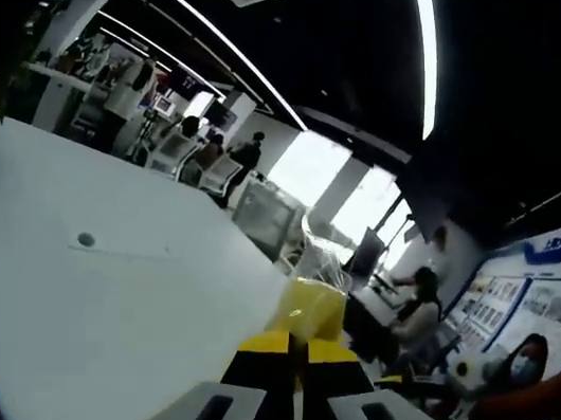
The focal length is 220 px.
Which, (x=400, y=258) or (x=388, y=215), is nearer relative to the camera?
(x=388, y=215)

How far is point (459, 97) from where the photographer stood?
1.544 meters

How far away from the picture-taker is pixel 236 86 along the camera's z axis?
5400mm

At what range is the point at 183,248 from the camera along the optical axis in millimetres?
558

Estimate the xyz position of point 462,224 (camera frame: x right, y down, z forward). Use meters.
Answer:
(3.228, 0.202, 3.035)

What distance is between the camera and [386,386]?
9.86 inches

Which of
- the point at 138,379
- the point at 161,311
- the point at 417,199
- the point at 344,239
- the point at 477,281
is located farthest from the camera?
the point at 344,239

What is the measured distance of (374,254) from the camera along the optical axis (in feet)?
3.139

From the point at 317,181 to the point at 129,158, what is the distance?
3.704 m

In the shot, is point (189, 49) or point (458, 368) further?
point (189, 49)

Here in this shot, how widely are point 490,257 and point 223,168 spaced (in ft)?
14.043

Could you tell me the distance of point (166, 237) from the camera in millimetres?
539

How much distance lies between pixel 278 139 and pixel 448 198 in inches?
196.31

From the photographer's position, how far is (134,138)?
2305mm

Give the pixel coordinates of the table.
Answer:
(98, 323)

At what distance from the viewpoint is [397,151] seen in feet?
11.386

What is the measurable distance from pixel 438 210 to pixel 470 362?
3.006 ft

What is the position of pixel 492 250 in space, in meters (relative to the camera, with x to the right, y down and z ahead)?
(3.555, 0.602, 2.448)
